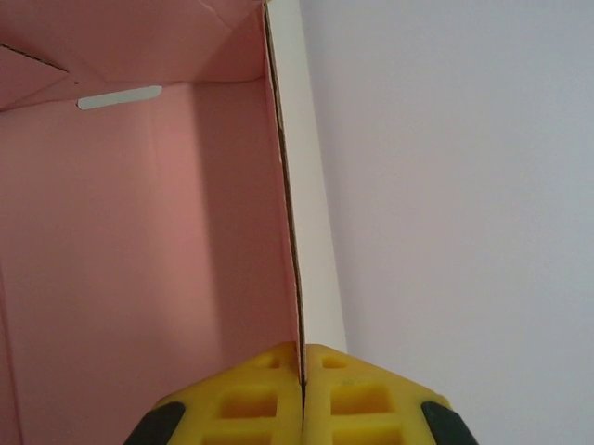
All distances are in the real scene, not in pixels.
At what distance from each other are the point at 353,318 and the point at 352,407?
494 mm

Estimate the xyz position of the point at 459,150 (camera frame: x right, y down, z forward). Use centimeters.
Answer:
(21.4, -9.5, 47.8)

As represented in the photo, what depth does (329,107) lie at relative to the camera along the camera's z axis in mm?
536

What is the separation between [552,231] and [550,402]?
221 mm

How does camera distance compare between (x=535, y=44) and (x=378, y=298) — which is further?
(x=378, y=298)

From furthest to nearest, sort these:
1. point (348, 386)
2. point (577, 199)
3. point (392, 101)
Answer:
point (392, 101)
point (577, 199)
point (348, 386)

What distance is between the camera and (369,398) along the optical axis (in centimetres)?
7.1

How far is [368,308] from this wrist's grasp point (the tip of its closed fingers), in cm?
47.6

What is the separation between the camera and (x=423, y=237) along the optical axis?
1.663ft

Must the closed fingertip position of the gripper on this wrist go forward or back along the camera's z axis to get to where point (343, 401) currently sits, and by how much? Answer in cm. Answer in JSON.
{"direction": "back", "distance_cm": 2.2}

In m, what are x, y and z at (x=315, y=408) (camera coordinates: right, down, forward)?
(0.003, 0.032, 0.062)

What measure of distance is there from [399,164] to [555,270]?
0.772ft

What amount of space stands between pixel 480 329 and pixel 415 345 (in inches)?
3.60

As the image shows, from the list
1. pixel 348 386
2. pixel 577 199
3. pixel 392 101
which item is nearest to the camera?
pixel 348 386

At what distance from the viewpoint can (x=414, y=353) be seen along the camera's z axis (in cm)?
52.6

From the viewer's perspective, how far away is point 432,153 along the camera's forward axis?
1.617 feet

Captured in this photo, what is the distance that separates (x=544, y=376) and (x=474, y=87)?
38.3 cm

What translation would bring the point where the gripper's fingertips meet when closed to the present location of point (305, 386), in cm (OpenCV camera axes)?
(0.0, -0.4, -2.4)

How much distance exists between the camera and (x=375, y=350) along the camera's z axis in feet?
1.801

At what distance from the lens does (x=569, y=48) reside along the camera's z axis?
42.0 cm

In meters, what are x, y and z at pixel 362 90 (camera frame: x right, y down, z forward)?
(0.092, -0.191, 0.524)

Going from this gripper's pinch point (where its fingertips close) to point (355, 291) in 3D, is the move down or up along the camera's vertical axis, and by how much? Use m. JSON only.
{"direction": "down", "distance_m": 0.070}

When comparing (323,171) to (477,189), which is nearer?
(477,189)

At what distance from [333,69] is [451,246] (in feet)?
1.003

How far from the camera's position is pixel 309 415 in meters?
0.061

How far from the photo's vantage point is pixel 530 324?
0.461 metres

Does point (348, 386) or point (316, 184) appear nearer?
point (348, 386)
